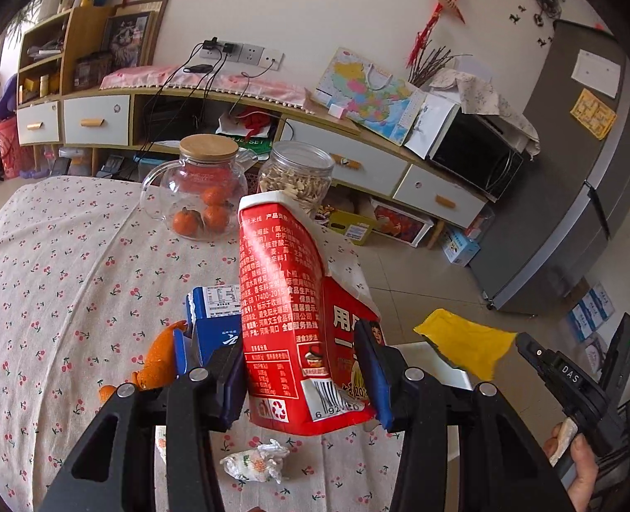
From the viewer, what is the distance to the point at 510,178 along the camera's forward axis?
2.768ft

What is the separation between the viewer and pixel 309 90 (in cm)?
86.4

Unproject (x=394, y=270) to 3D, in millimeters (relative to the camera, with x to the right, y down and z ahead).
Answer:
(321, 56, 1000)

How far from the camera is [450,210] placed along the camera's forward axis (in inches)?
40.34

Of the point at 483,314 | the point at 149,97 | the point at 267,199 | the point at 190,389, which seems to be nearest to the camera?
the point at 190,389

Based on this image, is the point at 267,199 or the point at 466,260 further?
the point at 466,260

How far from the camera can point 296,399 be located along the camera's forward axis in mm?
73

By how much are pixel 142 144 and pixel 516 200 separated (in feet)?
5.41

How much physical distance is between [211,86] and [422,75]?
82.8cm

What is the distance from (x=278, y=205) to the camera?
91 millimetres

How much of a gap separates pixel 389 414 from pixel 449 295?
112.4 centimetres

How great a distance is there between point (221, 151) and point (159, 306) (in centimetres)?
20.6

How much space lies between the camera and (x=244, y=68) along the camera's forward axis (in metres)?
0.80

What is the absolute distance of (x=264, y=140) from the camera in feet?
2.63

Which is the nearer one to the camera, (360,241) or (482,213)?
(360,241)

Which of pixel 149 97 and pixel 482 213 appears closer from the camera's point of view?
pixel 149 97

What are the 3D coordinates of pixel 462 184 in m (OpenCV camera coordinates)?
(0.636, -0.310, 0.941)

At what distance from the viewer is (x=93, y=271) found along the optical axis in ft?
0.77

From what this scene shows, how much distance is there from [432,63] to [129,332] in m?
1.26

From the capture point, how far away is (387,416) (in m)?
0.06

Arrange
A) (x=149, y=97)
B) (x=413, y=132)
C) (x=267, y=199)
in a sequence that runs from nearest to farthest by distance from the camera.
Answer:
(x=267, y=199), (x=149, y=97), (x=413, y=132)

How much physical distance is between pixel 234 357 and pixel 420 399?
2.50 inches

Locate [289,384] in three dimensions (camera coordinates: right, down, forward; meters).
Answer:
(-0.008, 0.042, 0.075)
